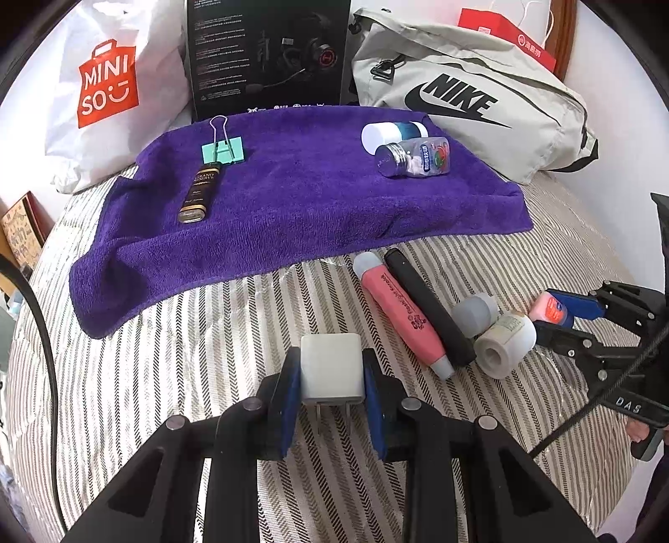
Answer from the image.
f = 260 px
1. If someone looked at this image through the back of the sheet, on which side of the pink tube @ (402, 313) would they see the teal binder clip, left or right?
Right.
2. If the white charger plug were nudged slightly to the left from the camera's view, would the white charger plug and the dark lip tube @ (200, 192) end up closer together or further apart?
Closer together.
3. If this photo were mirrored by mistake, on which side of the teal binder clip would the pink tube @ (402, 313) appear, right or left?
Left.
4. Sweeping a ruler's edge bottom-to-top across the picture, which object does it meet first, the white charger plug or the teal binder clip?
The white charger plug.
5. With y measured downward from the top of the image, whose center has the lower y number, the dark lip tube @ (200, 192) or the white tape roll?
The dark lip tube.
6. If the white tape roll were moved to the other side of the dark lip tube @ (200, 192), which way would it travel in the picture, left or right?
Left.
